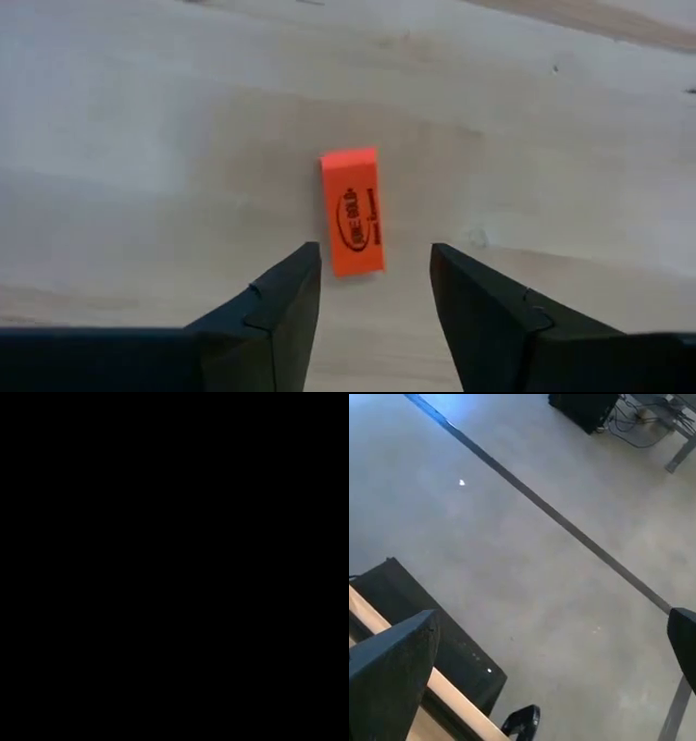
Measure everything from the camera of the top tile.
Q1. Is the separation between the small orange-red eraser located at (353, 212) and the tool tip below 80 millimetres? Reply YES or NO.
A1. YES

